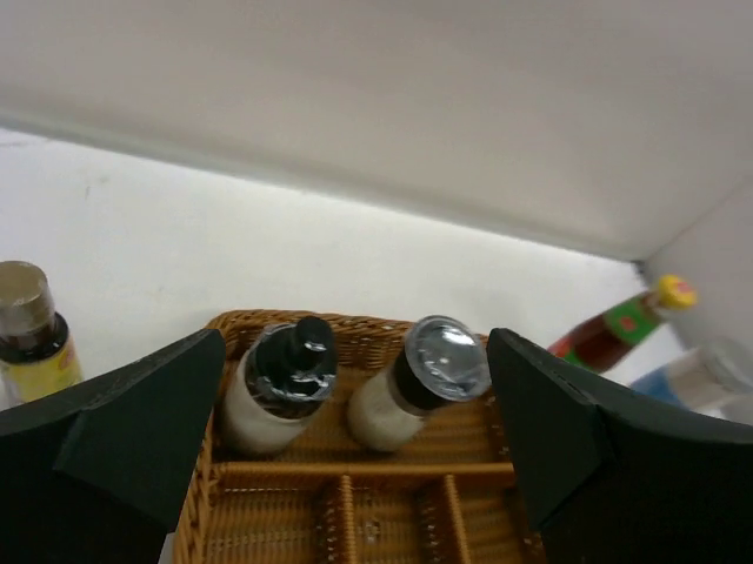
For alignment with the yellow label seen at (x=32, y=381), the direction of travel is left.
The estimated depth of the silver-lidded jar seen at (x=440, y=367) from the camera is 30.2 cm.
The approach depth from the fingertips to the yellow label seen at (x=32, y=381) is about 4.1 cm.
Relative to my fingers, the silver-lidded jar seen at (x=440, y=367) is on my right.
